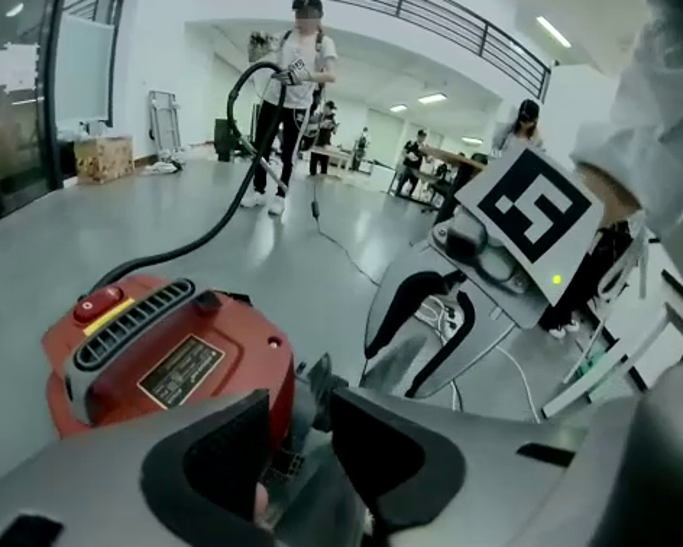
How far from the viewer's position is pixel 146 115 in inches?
75.77

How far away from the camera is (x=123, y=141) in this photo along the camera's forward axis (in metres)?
1.577

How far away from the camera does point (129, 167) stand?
181.4cm

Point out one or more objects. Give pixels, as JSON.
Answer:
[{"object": "black hose", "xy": [233, 207]}, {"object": "person", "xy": [300, 61]}, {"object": "red vacuum cleaner", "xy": [165, 363]}]

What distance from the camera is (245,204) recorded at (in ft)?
5.567

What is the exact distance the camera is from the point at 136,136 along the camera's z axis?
189.5cm

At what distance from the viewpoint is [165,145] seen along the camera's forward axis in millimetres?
2415
